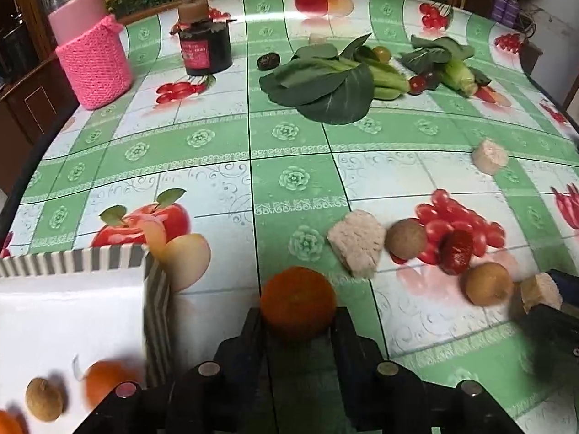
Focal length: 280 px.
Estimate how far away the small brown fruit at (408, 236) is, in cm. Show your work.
Physical size ≈ 2.3 cm
Edges: (391, 254), (421, 224)
Size in pixels = √((421 - 391)² + (254 - 224)²) = 42 px
Depth = focal length · physical size / size in pixels = 280 · 2.3 / 42 = 15.3 cm
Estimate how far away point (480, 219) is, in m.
0.170
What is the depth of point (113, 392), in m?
0.062
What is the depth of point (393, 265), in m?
0.153
